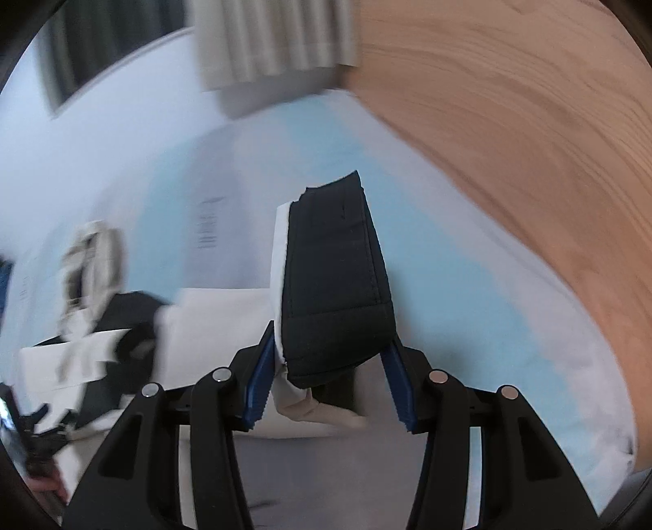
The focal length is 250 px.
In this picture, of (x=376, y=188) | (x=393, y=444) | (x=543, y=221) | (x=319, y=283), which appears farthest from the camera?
(x=376, y=188)

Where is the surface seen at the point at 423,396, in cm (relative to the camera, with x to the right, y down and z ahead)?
(3.0, 4.1, 6.8)

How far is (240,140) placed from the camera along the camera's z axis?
62.8 cm

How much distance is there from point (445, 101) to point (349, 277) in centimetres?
43.9

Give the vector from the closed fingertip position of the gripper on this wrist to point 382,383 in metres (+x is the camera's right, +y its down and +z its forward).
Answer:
(0.056, 0.091, 0.119)

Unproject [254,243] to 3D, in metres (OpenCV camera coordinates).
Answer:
(-0.134, -0.040, 0.425)

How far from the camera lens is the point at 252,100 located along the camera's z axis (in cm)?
67.5

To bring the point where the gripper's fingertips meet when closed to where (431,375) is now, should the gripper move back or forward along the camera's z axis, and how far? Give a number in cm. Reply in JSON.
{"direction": "back", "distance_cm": 5.6}

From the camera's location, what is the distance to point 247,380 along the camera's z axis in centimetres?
7.3

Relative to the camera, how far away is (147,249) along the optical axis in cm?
45.7

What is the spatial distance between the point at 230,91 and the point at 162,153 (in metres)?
0.328

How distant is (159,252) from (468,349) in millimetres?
580

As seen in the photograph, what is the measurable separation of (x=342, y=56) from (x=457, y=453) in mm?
822

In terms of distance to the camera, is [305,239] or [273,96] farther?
[273,96]

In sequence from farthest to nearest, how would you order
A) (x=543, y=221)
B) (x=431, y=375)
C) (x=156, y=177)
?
(x=156, y=177) > (x=543, y=221) > (x=431, y=375)

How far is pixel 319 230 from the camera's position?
0.129m

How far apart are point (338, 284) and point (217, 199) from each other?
50.1 cm

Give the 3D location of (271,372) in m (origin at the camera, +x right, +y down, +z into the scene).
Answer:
(-0.024, 0.044, 0.095)

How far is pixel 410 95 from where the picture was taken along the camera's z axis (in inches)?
16.43

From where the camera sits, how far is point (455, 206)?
40.6 centimetres

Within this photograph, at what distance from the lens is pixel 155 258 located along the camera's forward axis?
438 millimetres

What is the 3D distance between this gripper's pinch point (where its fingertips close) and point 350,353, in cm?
3.3

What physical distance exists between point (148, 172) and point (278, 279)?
849 millimetres

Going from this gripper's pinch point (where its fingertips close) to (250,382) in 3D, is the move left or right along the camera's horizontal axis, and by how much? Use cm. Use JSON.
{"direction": "left", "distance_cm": 2.7}

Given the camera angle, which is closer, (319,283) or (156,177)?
(319,283)

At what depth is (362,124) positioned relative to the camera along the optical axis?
22.92 inches

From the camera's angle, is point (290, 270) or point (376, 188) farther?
point (376, 188)
